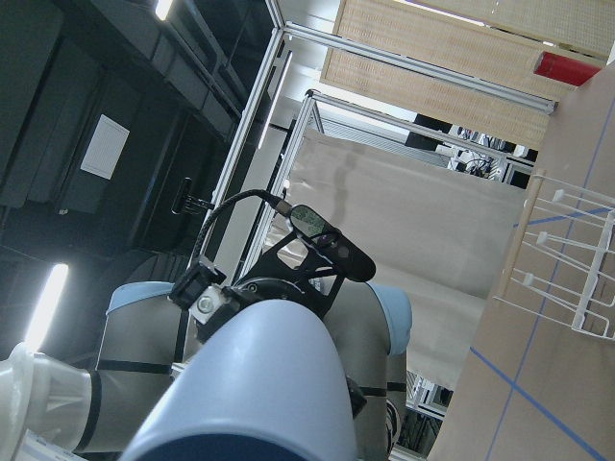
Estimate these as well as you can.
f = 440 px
**Question:** How big is the depth gap between pixel <470, 353> and pixel <607, 268>?
1. 163cm 2. 58cm 3. 97cm
**Answer:** 2.

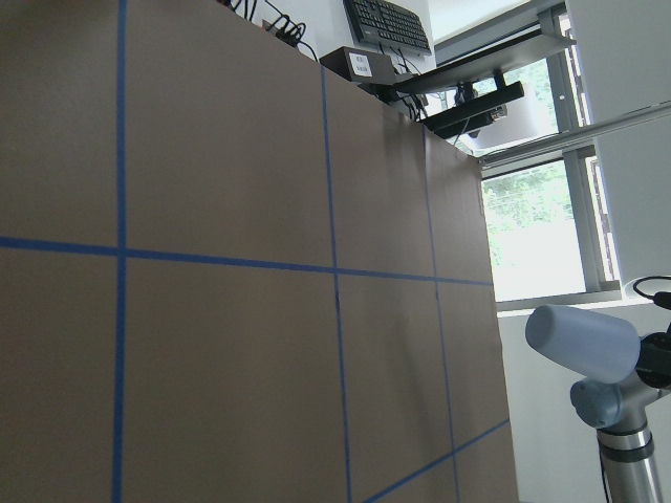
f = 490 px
**Question:** How big is the depth gap between pixel <642, 111> and pixel <168, 247>?
1. 38cm 2. 127cm 3. 233cm 4. 70cm
**Answer:** 4.

